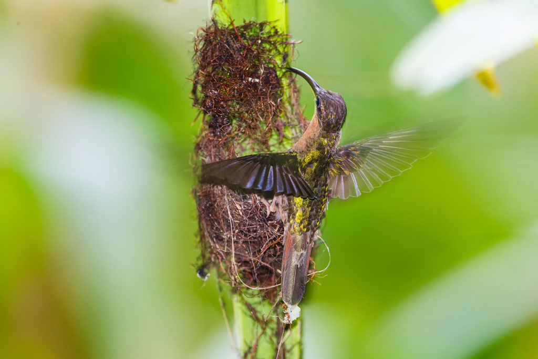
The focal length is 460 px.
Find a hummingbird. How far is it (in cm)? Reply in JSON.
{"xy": [320, 175], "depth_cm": 21.6}
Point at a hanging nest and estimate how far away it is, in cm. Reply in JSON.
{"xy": [241, 131], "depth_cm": 19.7}
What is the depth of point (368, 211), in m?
0.289
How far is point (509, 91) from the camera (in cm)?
27.7
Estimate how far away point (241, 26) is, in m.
0.190
